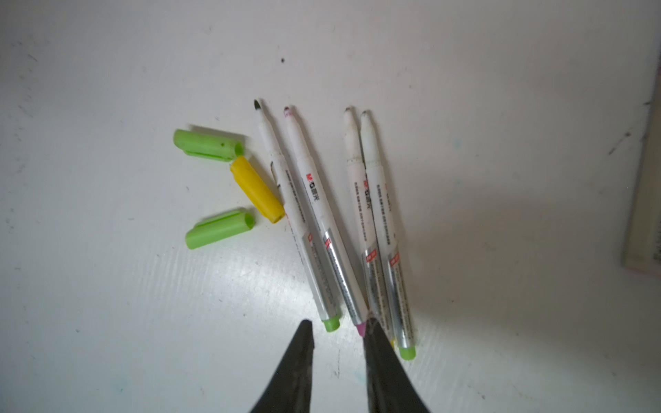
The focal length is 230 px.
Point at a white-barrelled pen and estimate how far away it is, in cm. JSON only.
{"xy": [301, 228], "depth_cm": 13.8}
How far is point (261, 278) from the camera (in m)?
0.15
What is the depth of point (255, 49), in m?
0.14
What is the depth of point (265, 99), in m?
0.14
